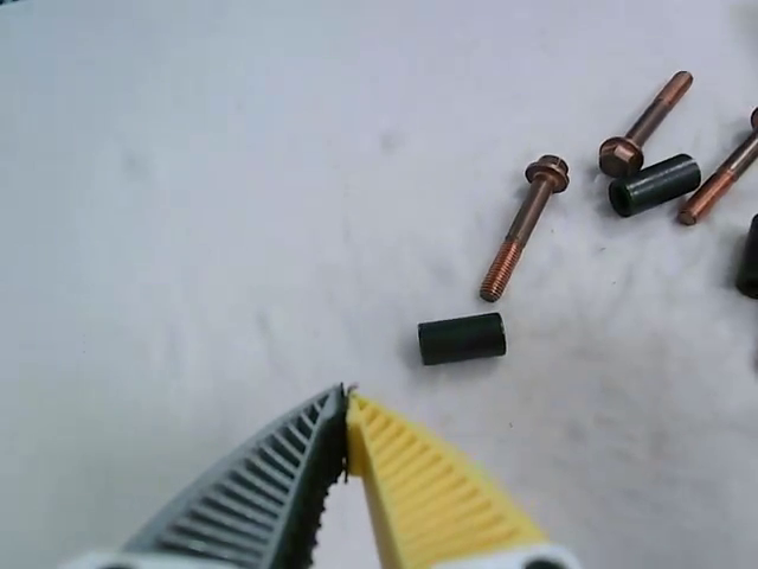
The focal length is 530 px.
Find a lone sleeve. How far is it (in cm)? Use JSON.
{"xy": [462, 338], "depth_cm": 21.0}
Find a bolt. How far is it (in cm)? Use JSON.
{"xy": [524, 229], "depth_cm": 23.3}
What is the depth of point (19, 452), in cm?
23.4
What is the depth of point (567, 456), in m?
0.198
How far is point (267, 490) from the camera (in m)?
0.089
